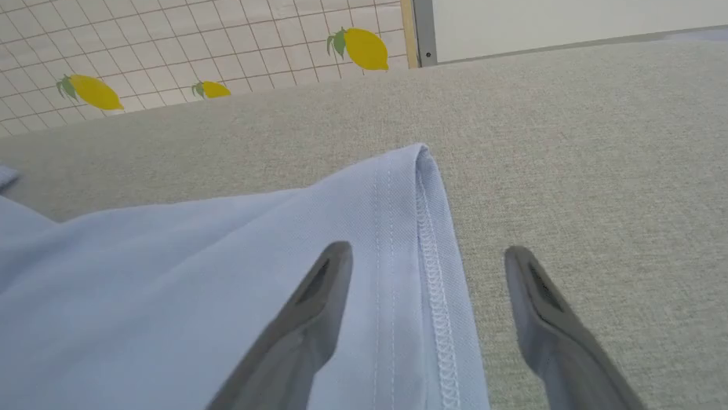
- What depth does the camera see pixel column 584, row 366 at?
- It's about 6.5 cm away.
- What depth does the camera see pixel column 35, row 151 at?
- It's about 33.9 cm away.
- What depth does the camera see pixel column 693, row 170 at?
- It's about 18.1 cm away.
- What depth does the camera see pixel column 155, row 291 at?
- It's about 17.7 cm away.
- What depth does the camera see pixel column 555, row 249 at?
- It's about 15.9 cm away.
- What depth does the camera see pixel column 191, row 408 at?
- It's about 14.0 cm away.
